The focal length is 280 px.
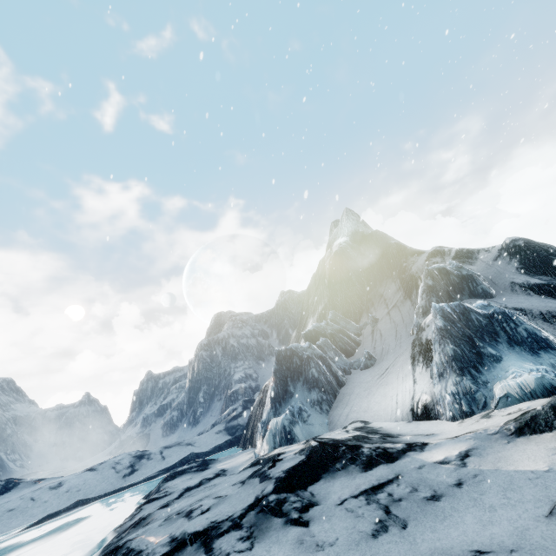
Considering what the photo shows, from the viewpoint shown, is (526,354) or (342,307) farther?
(342,307)

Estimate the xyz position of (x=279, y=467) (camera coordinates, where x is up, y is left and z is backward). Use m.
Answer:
(-7.33, -0.05, -10.73)

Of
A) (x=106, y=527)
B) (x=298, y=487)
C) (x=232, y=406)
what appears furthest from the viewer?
(x=232, y=406)

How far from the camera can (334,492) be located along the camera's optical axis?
27.0ft

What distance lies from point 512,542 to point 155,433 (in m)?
71.3

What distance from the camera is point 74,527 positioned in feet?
60.0

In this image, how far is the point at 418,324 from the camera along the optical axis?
2405cm

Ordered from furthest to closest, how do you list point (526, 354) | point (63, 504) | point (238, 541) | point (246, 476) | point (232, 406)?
point (232, 406) > point (63, 504) > point (526, 354) > point (246, 476) > point (238, 541)

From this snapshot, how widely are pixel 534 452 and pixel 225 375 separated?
62.8 meters

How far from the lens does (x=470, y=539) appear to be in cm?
518

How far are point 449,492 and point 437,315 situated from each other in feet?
43.4

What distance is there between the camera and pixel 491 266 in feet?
89.9

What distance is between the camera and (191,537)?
26.4ft

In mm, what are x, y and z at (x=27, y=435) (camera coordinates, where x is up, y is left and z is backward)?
(-40802, 64856, -71938)

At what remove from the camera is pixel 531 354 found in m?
13.9

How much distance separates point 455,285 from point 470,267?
7.08 metres

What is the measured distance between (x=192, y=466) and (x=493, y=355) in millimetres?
22075

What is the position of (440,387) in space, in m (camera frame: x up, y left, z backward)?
(-5.91, -8.76, -14.95)

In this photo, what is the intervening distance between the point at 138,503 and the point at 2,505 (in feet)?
67.2

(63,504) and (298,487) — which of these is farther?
(63,504)

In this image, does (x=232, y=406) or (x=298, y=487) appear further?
(x=232, y=406)

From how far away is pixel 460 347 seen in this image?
615 inches

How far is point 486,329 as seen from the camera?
16.4 m
